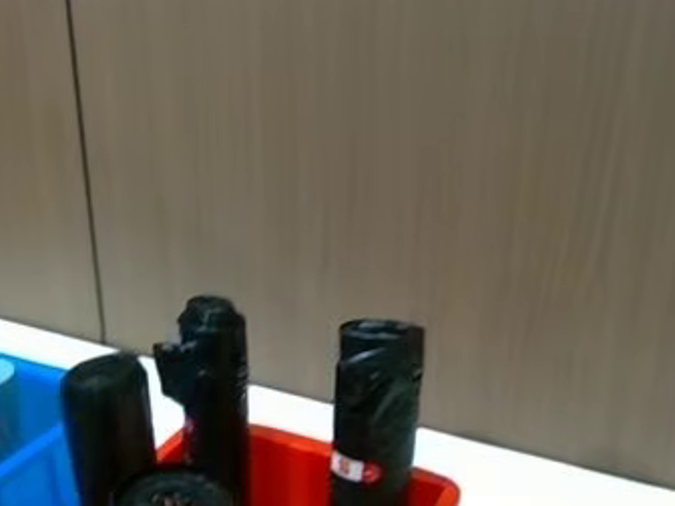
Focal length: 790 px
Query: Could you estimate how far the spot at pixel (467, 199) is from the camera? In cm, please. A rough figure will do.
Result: 57 cm
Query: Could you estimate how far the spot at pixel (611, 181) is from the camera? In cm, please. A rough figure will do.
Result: 52 cm
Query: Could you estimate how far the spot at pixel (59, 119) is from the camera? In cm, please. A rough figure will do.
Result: 70 cm
